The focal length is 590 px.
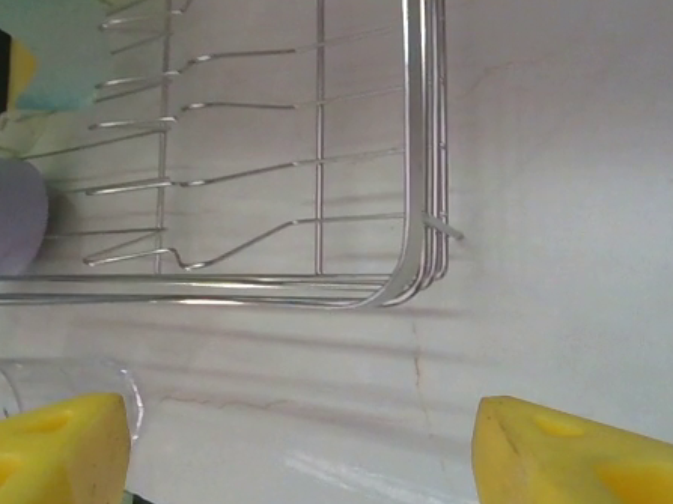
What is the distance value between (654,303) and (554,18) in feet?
0.426

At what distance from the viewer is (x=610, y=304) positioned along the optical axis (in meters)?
0.252

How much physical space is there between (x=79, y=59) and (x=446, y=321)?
24.9cm

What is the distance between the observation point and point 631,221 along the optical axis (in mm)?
250

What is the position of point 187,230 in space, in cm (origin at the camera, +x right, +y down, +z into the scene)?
(-9.4, -1.3, 36.5)

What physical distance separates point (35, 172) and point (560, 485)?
41.4 cm

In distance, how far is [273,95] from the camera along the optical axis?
0.338 metres

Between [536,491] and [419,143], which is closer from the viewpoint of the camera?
[536,491]

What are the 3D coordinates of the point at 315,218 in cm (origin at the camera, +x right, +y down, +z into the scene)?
(-1.2, -1.8, 32.1)

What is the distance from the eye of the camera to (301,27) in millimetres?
331

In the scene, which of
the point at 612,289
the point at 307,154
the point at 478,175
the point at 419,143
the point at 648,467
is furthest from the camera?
the point at 307,154

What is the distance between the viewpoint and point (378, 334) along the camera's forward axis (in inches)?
11.86

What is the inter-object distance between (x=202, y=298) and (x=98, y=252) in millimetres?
104

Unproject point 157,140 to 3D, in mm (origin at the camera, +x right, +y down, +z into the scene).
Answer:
(-119, -74, 383)

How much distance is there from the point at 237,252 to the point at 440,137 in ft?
0.452

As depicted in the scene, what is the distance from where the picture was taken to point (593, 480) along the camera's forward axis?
7.0cm

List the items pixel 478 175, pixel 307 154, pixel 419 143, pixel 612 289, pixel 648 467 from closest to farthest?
1. pixel 648 467
2. pixel 419 143
3. pixel 612 289
4. pixel 478 175
5. pixel 307 154

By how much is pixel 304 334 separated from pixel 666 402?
0.166 m

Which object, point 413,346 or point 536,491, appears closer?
point 536,491

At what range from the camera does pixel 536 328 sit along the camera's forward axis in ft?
0.872

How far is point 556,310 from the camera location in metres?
0.263

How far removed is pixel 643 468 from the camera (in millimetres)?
75

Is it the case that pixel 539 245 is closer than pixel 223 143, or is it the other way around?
pixel 539 245
